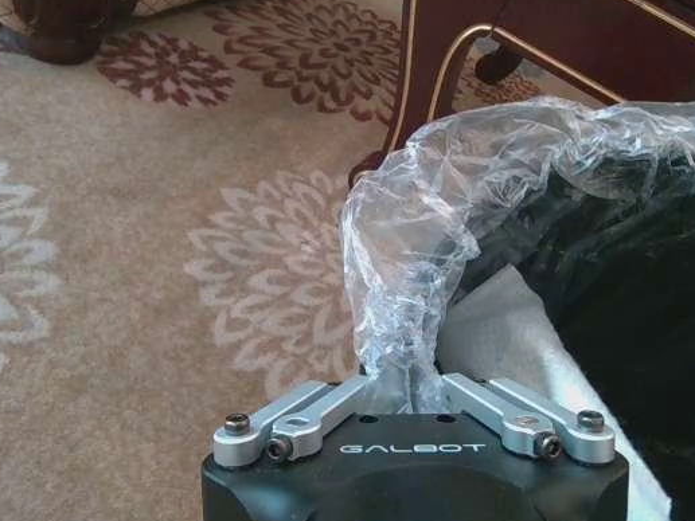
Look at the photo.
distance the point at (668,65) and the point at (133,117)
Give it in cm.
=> 67.4 cm
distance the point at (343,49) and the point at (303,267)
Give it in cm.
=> 66.6 cm
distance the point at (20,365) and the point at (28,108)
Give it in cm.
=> 38.6 cm
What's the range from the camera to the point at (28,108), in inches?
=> 27.5 in
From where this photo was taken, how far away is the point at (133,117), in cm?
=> 75.7 cm
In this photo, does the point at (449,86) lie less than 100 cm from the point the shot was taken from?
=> yes
